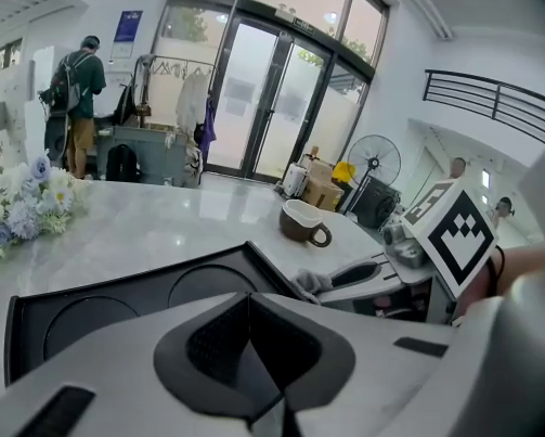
Question: How far do you reckon pixel (314,258) is from the cloth at pixel (313,284)? Answer in a sentence.
Answer: Pixel (314,258) and the cloth at pixel (313,284) sit about 19 centimeters from each other.

Question: Can you tell how far pixel (338,166) is from the camera? Answer in a sentence.
Answer: From where the picture was taken, pixel (338,166) is about 285 centimeters away.

Question: Estimate the camera's range to the cloth at pixel (313,284). Tell me briefly.
Answer: The depth of the cloth at pixel (313,284) is 17 centimeters.

Question: What distance separates pixel (322,106) from the camera? Tell me briefly.
Answer: By my estimate, pixel (322,106) is 245 centimeters from the camera.

